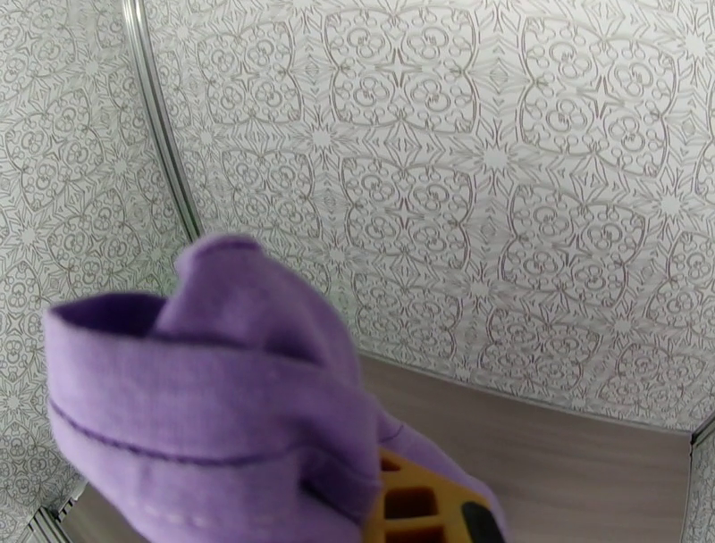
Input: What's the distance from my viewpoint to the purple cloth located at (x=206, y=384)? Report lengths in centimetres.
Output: That's 4.6 centimetres.
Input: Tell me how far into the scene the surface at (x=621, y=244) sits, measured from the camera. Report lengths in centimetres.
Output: The depth is 38.7 centimetres.
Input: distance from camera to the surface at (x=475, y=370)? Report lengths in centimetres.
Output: Looks like 66.0 centimetres.
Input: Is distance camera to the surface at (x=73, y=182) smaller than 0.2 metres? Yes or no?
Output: no
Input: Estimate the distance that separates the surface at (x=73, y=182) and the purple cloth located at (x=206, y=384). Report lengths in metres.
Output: Looks like 0.661 metres.
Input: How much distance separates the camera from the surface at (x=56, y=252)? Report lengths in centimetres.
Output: 48.3 centimetres or so.
